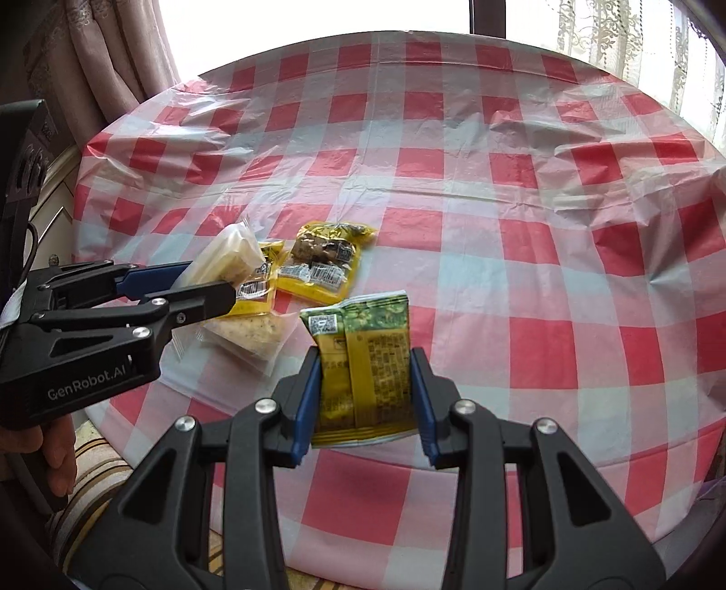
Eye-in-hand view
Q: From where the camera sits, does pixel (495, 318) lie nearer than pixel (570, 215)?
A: yes
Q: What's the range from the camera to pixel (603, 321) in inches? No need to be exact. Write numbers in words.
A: seven inches
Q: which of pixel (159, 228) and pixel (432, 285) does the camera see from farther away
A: pixel (159, 228)
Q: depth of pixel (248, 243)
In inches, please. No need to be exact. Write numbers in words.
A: six inches
